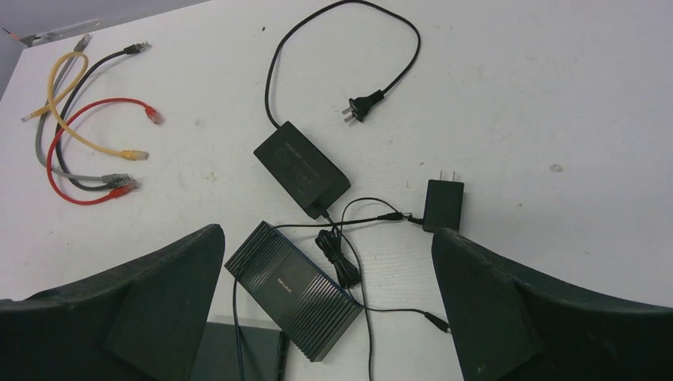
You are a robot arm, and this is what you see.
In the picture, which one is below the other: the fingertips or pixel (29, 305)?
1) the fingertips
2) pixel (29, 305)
2
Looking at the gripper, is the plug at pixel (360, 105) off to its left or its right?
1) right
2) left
1
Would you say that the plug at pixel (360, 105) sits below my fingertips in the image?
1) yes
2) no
2
